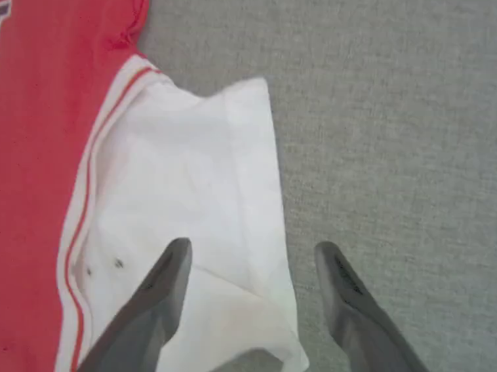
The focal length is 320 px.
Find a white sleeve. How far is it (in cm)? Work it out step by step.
Pixel: (187, 172)
Opposite edges: (84, 255), (283, 225)
Size in pixels = √((283 − 84)² + (255 − 225)²) = 201 px
Actual size ≈ 8.9 cm
Distance = focal length × actual size ÷ size in pixels = 320 × 8.9 ÷ 201 = 14.2 cm
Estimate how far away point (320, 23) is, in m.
0.14
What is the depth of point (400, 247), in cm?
12.8
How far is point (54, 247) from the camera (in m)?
0.15
